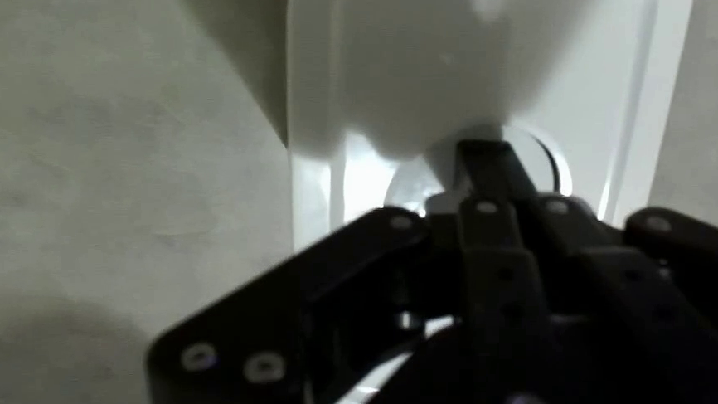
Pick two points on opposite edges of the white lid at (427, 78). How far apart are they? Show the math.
Physical size ≈ 10.7 cm
Edges: (287, 83), (677, 71)
Size in pixels = √((677 - 287)² + (83 - 71)²) = 390 px
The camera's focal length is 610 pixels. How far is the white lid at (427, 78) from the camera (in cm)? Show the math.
Distance = focal length × physical size / size in pixels = 610 × 10.7 / 390 = 16.7 cm
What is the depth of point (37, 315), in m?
0.352
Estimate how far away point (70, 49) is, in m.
0.295
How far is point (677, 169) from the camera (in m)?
0.395
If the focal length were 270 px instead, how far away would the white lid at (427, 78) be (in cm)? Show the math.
Distance = focal length × physical size / size in pixels = 270 × 10.7 / 390 = 7.4 cm
